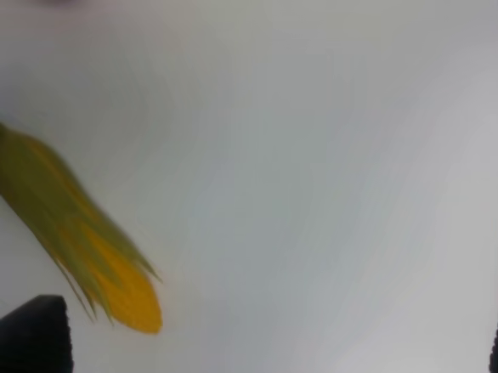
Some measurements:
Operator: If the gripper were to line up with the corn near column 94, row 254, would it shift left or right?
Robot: Left
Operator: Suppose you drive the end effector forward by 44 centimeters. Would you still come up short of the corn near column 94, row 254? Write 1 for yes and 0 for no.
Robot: 0
